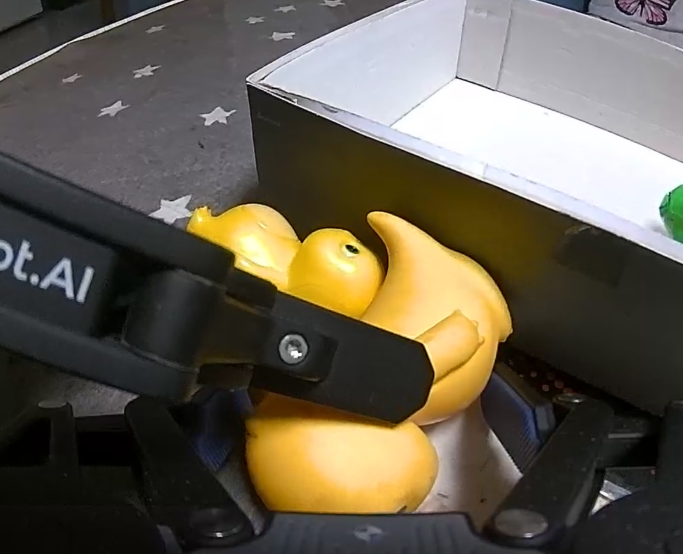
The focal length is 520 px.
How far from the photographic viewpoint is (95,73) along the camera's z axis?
1.273 feet

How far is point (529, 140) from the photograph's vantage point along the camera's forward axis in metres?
0.27

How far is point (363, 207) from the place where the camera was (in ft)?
0.58

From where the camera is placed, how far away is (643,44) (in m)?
0.23

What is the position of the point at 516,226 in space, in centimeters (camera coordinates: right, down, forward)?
(4.9, -1.4, 13.8)

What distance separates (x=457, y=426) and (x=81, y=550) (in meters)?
0.13

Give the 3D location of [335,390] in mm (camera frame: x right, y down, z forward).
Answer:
(-1, 22, 100)

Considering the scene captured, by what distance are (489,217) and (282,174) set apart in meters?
0.09

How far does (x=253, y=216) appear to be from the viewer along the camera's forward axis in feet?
0.57

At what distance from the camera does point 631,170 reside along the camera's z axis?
24.9 centimetres

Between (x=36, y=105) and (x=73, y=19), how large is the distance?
11.652 feet

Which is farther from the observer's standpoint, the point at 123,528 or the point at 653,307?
the point at 653,307

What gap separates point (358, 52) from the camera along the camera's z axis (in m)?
0.23

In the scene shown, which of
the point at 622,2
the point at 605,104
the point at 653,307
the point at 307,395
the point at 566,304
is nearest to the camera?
the point at 307,395

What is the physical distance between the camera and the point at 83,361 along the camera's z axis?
5.4 centimetres

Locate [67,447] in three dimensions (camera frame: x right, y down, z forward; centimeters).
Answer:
(-4.5, 2.8, 7.3)

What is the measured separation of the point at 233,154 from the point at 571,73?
0.674 ft

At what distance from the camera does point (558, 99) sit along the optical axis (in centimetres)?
28.7

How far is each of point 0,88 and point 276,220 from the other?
1.340 ft

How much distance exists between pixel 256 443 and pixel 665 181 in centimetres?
25.5

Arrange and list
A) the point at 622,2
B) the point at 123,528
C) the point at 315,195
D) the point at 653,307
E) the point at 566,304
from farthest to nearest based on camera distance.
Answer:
the point at 622,2, the point at 315,195, the point at 566,304, the point at 653,307, the point at 123,528

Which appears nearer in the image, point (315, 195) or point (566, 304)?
point (566, 304)

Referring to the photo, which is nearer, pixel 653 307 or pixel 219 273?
pixel 219 273
